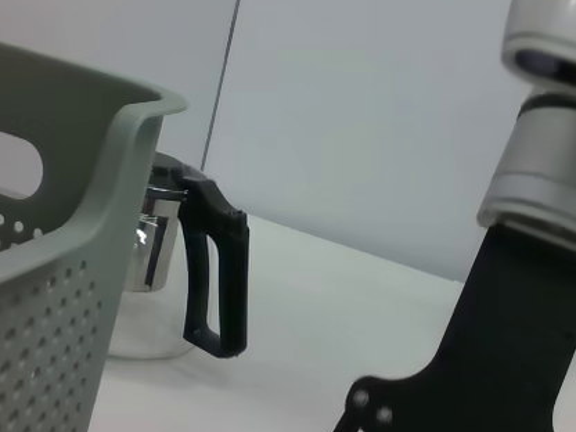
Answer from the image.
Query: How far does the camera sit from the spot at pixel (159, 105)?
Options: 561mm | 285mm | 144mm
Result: 285mm
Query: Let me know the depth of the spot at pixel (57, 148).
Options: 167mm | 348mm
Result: 348mm
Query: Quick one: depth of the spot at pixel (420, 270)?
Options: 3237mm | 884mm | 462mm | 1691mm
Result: 884mm
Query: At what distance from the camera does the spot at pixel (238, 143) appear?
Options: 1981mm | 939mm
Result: 939mm
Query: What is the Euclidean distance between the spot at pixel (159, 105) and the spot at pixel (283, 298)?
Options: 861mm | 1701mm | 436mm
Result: 436mm
